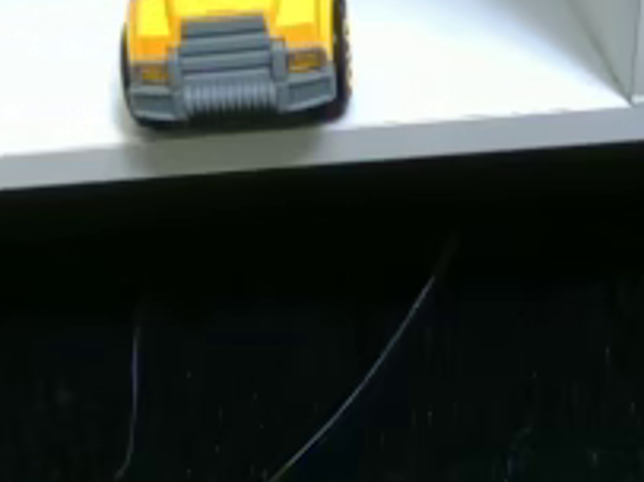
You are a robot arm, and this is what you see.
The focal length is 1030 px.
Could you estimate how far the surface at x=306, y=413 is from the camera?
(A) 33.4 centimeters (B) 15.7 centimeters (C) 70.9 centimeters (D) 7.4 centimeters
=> (A)
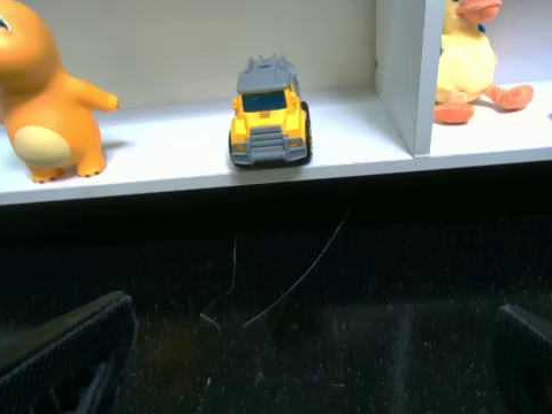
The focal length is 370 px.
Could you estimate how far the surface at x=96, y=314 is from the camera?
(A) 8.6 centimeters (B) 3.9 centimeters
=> (A)
